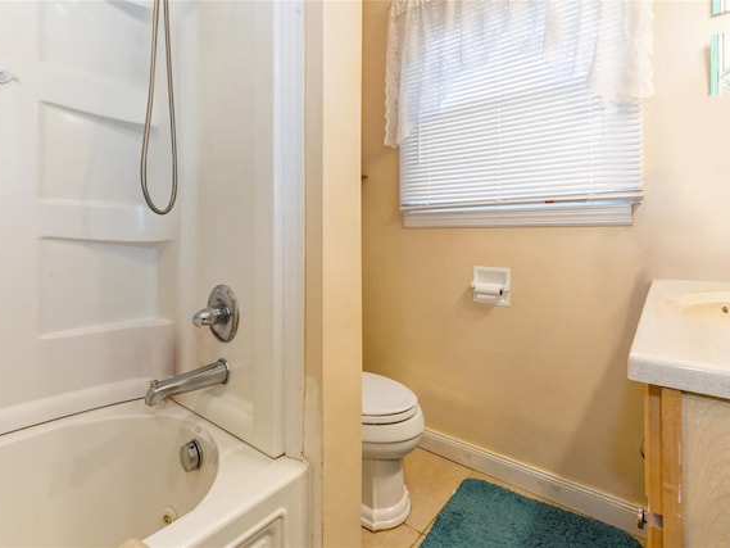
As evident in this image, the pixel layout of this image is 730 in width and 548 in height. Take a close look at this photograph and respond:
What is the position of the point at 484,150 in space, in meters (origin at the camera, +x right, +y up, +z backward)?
(0.49, 0.50, -1.49)

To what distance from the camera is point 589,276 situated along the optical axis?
131cm

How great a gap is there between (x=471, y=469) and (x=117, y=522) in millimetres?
1305

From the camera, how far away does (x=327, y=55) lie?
0.71 meters

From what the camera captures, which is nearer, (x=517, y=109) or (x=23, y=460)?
(x=23, y=460)

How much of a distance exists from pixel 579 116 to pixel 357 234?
102cm

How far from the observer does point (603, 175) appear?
48.6 inches

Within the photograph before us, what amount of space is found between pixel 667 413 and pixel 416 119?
1488 millimetres

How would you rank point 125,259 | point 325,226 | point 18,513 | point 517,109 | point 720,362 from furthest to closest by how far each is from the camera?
point 517,109
point 125,259
point 18,513
point 325,226
point 720,362

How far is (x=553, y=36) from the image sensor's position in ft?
4.15

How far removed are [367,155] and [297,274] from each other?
1.29m

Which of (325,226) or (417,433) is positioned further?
(417,433)

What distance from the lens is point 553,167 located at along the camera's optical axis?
133cm

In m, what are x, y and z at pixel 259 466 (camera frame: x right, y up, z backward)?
(-0.22, -0.40, -0.77)

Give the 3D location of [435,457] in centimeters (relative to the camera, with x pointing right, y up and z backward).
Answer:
(33, -86, -171)

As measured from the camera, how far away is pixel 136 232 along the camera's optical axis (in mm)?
1140

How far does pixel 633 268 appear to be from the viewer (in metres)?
1.23

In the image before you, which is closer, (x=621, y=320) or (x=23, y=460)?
(x=23, y=460)

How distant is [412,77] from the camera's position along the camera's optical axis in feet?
5.37

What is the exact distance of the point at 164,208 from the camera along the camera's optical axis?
1.14 meters

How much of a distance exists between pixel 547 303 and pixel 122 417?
1466 mm

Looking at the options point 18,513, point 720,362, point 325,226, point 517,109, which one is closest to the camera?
point 720,362

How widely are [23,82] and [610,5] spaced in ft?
5.66
